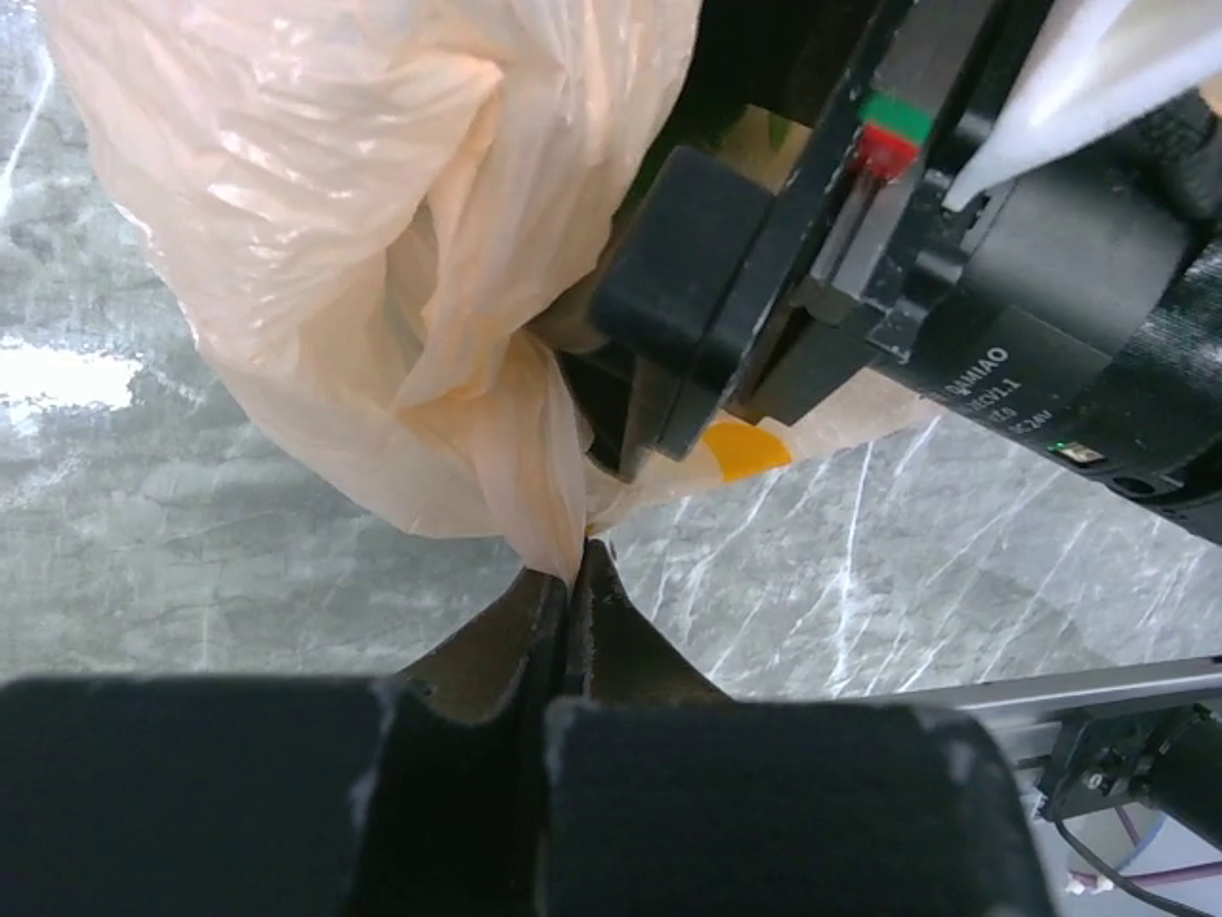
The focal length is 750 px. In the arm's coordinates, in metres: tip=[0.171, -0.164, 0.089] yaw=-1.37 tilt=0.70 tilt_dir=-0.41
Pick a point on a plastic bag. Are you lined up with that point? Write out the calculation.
Plastic bag: at (367, 186)
Spot straight below the gripper: (469, 443)
Gap right in the picture ≈ -0.034 m
Gap up in the picture ≈ 0.068 m
Picture right, in the arm's axes = (cos(yaw), sin(yaw)) = (cos(-1.37), sin(-1.37)) = (0.199, -0.980)
Picture up, in the arm's axes = (-sin(yaw), cos(yaw)) = (0.980, 0.199)
Move = gap right × picture right + gap up × picture up = -0.034 × (0.199, -0.980) + 0.068 × (0.980, 0.199) = (0.060, 0.047) m
New position = tip + move = (0.171, -0.164) + (0.060, 0.047) = (0.231, -0.117) m
Length of the move = √(0.060² + 0.047²) = 0.076 m
Lined up (within 0.02 m)? 0.076 ≥ 0.02, so no
